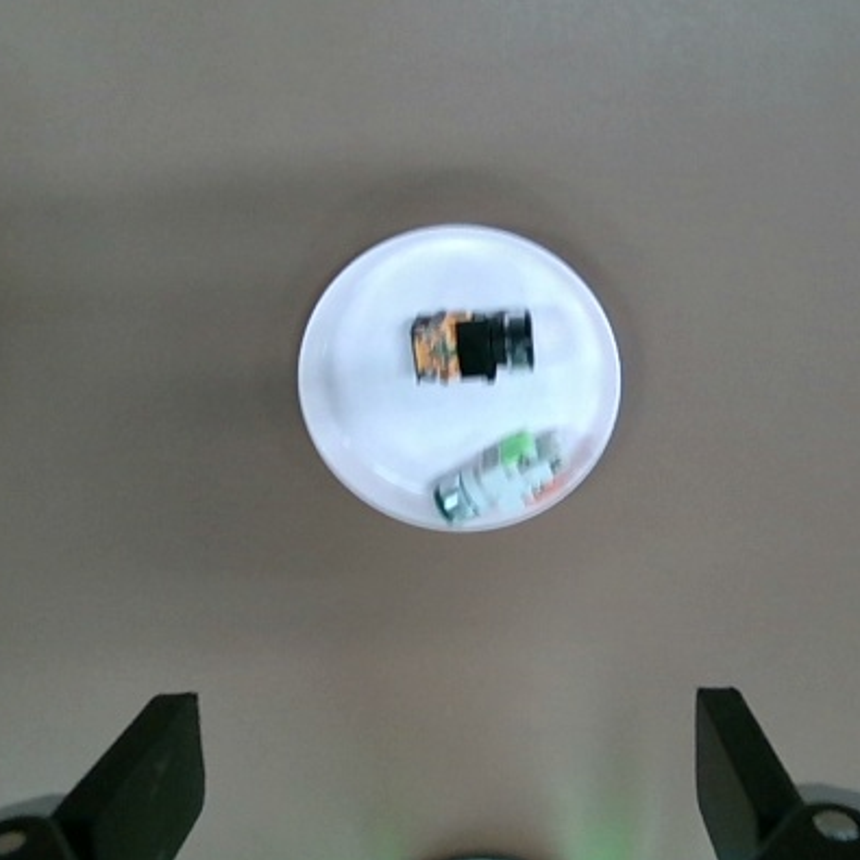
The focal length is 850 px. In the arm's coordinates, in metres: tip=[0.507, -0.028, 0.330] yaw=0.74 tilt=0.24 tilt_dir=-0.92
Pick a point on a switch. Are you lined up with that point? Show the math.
Switch: at (471, 345)
Spot straight below the gripper: (490, 295)
Gap right in the image: about -0.010 m
Gap up in the image: about -0.025 m
Image right, in the arm's axes = (cos(yaw), sin(yaw)) = (cos(0.74), sin(0.74)) = (0.738, 0.674)
Image up, in the arm's axes = (-sin(yaw), cos(yaw)) = (-0.674, 0.738)
Move = gap right * image right + gap up * image up = -0.010 * (0.738, 0.674) + (-0.025) * (-0.674, 0.738) = (0.009, -0.025) m
Target = tip + move = (0.507, -0.028) + (0.009, -0.025) = (0.516, -0.053) m
Length of the move = sqrt(0.009^2 + (-0.025)^2) = 0.027 m
Lined up (within 0.02 m)? 0.027 >= 0.02, so no
